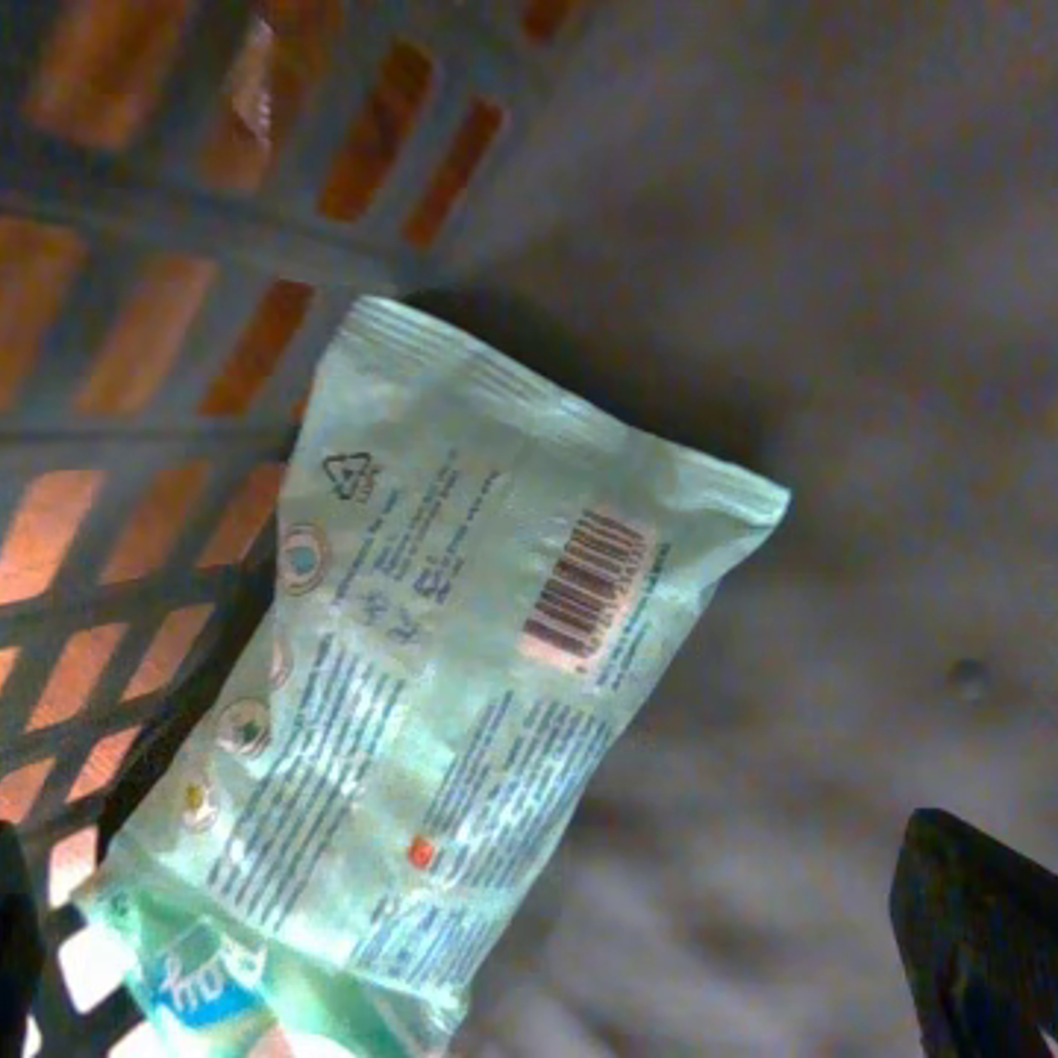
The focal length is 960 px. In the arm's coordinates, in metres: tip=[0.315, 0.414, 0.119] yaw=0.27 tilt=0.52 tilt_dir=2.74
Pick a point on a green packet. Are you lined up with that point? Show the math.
Green packet: pixel (509, 539)
Spot straight below the gripper: (643, 674)
Error right in the image ≈ -0.022 m
Error up in the image ≈ 0.023 m
Image right, in the arm's axes = (cos(yaw), sin(yaw)) = (cos(0.27), sin(0.27)) = (0.964, 0.267)
Image up, in the arm's axes = (-sin(yaw), cos(yaw)) = (-0.267, 0.964)
Move = error right × image right + error up × image up = -0.022 × (0.964, 0.267) + 0.023 × (-0.267, 0.964) = (-0.027, 0.016) m
Goal = tip + move = (0.315, 0.414) + (-0.027, 0.016) = (0.288, 0.430) m
Length of the move = √((-0.027)² + 0.016²) = 0.031 m
Lined up (within 0.02 m)? 0.031 ≥ 0.02, so no
